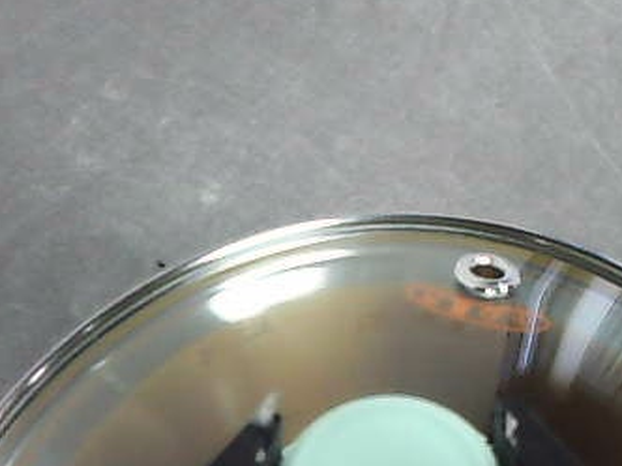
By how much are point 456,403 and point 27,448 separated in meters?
0.077

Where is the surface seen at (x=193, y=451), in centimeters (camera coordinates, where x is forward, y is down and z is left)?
(15.6, 3.9, 2.1)

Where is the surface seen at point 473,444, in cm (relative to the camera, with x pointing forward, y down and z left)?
(10.7, 2.7, -2.1)

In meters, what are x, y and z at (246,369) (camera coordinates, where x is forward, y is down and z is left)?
(0.165, 0.026, 0.012)

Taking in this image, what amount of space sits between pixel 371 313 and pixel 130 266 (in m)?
0.208

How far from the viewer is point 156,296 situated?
17.3 centimetres

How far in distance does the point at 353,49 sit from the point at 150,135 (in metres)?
0.108

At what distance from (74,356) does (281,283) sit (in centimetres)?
4.1

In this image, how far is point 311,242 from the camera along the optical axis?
17.7 centimetres

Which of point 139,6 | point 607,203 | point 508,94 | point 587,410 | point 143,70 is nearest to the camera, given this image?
point 587,410

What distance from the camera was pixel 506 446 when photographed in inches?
4.07

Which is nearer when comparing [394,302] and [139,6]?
[394,302]

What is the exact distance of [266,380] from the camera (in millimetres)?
163

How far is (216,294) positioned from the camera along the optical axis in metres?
0.173

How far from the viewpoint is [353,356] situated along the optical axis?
0.164 meters

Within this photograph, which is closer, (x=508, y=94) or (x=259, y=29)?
(x=508, y=94)

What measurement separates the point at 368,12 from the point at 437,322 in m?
0.304

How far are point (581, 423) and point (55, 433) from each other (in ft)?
0.313

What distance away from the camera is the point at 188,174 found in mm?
384

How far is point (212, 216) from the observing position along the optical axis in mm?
369

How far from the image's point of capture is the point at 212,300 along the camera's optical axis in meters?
0.172

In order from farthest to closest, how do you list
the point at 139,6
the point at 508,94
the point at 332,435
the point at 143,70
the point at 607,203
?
the point at 139,6 → the point at 143,70 → the point at 508,94 → the point at 607,203 → the point at 332,435
